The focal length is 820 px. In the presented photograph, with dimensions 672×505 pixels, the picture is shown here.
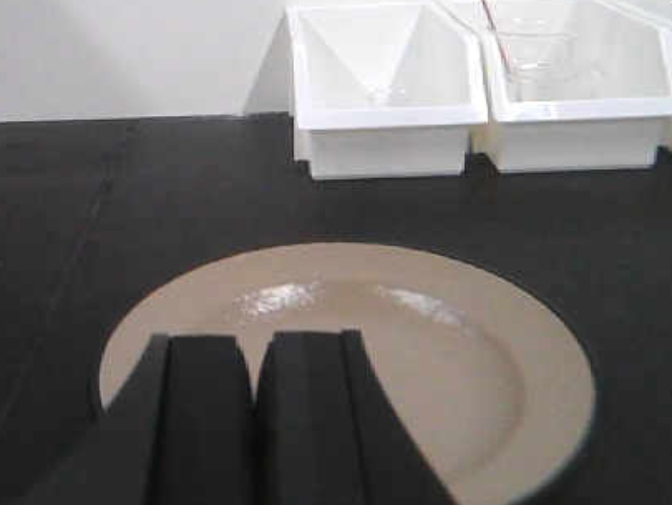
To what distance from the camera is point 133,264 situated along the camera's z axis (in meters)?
0.56

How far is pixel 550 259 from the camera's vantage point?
576 mm

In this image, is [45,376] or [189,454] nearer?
[189,454]

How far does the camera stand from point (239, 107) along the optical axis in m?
0.89

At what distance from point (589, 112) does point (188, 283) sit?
38.8cm

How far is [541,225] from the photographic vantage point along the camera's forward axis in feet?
2.04

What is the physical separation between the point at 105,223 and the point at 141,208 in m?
0.04

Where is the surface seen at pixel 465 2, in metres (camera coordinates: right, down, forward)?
(0.135, -0.261, 0.857)

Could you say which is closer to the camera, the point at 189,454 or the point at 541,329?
the point at 189,454

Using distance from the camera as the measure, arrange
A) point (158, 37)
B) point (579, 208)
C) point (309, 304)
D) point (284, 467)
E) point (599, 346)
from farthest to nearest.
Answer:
1. point (158, 37)
2. point (579, 208)
3. point (599, 346)
4. point (309, 304)
5. point (284, 467)

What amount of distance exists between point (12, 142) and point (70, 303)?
1.183 feet

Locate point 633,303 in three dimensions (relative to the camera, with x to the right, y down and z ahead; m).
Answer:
(0.178, 0.029, 0.525)

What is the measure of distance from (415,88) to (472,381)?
1.613 feet

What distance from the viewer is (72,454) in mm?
90

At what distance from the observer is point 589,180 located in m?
0.70

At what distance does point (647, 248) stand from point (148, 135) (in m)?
0.48

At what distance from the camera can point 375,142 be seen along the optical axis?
2.259 feet

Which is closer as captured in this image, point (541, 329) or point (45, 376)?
point (541, 329)

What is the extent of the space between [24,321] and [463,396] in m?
0.27

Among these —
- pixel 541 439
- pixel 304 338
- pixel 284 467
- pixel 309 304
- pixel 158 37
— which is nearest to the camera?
pixel 284 467

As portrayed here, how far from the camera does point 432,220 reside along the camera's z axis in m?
0.63

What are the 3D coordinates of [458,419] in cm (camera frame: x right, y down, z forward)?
(5.2, 7.2, 37.3)

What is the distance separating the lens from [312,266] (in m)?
0.47
